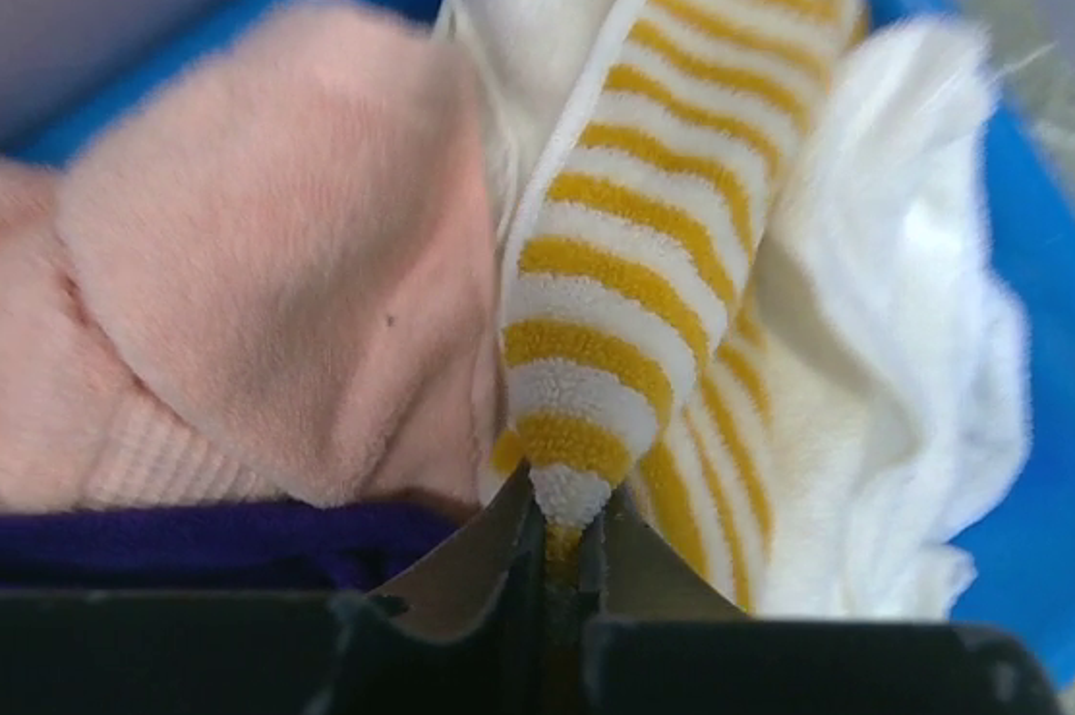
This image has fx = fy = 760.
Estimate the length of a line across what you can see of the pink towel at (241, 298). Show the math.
Actual span ≈ 8.9 cm
Edges: (239, 46), (244, 496)
Apparent span = √((244 − 239)² + (496 − 46)²) = 450 px
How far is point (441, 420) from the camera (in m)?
0.178
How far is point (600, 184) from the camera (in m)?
0.156
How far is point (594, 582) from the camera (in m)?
0.084
